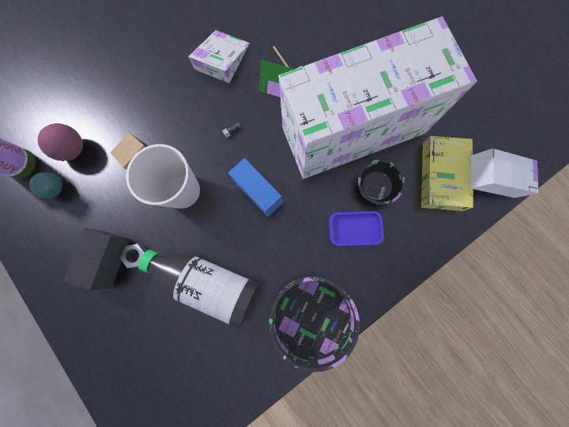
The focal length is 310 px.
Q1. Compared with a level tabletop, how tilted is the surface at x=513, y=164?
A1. approximately 20°

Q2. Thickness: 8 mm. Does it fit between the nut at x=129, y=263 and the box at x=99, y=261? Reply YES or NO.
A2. NO

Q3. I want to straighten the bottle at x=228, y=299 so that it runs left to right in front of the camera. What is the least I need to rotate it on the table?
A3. approximately 23°

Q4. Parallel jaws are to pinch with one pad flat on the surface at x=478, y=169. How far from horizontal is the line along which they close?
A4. approximately 20°

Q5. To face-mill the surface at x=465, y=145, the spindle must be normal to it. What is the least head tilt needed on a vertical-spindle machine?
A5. approximately 0°

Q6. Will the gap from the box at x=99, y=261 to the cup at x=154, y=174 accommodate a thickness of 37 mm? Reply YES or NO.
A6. YES

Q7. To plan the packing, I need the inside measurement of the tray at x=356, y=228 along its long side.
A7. approximately 70 mm

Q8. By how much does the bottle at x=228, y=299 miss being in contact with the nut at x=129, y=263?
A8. approximately 11 mm

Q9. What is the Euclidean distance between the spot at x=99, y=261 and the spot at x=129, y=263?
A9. approximately 41 mm

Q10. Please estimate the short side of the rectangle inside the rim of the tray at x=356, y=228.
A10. approximately 42 mm

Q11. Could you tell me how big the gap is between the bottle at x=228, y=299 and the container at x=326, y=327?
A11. approximately 29 mm

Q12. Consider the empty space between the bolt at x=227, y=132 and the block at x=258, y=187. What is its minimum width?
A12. approximately 61 mm

